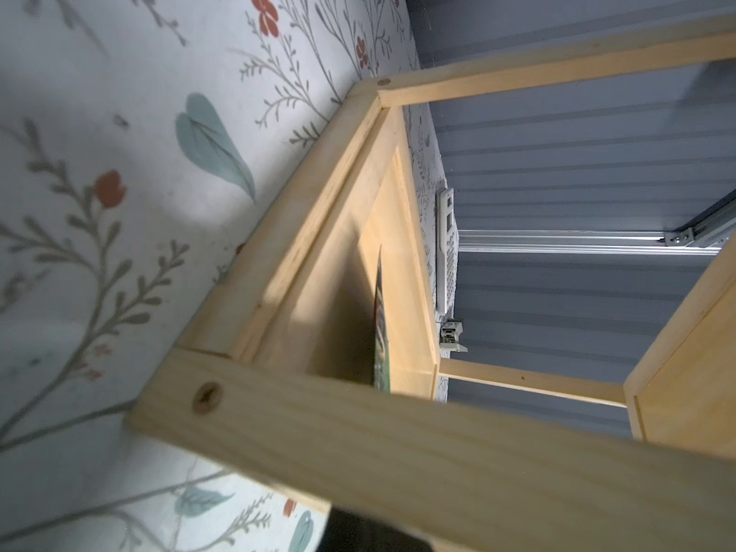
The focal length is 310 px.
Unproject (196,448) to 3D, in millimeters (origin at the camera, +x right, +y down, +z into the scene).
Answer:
(-35, 33, 64)

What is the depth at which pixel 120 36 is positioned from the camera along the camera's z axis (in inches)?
2.72

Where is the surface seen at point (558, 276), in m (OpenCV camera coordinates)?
(0.424, 0.001, 0.697)

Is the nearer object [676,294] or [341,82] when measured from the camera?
[341,82]

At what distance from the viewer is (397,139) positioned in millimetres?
179

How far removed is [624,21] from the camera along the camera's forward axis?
284mm

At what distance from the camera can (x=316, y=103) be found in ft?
0.467

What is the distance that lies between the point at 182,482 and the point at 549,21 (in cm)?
40.7

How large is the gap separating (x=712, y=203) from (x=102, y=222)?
0.778 m

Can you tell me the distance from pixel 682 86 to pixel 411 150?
0.305 metres

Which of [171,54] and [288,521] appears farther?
[288,521]

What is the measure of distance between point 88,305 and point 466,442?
3.12 inches

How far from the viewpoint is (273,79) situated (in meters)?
0.115

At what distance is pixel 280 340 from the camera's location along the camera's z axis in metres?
0.090

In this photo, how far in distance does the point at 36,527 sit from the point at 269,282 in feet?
0.209

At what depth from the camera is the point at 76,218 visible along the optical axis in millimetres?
63

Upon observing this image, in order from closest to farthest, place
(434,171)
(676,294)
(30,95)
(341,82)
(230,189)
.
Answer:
(30,95) < (230,189) < (341,82) < (434,171) < (676,294)

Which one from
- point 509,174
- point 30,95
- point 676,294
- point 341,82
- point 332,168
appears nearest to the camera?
point 30,95

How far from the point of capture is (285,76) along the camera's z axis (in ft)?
0.399

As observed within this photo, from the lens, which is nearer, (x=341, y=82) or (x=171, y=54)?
(x=171, y=54)

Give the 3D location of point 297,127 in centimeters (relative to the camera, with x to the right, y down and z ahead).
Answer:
(-2.9, -5.8, 13.0)

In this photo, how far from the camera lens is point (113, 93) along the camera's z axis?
0.225 ft

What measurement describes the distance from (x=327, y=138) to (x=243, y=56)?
4.6 cm
